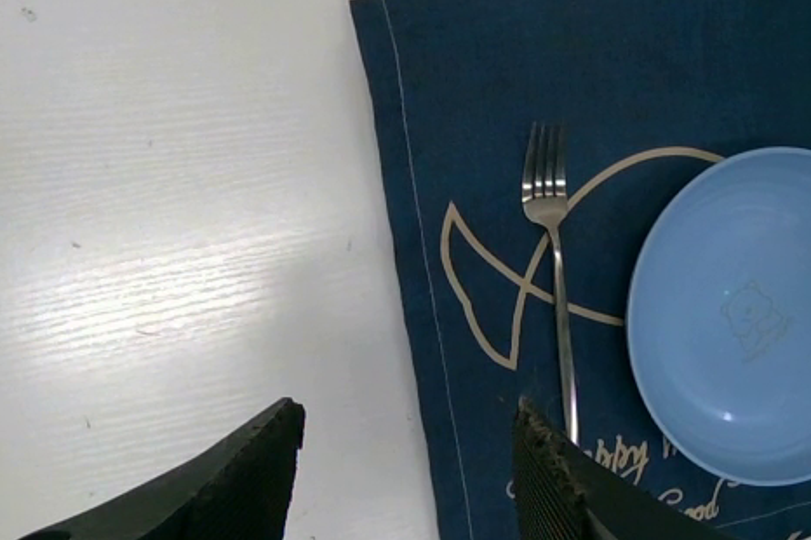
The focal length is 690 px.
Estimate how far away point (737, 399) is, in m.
0.422
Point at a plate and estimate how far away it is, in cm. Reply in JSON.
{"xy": [773, 317], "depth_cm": 42.4}
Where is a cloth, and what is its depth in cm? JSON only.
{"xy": [669, 67], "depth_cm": 40.0}
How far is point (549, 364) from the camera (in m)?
0.399
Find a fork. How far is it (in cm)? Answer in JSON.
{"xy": [545, 171], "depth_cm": 38.8}
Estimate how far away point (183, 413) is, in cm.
36.2
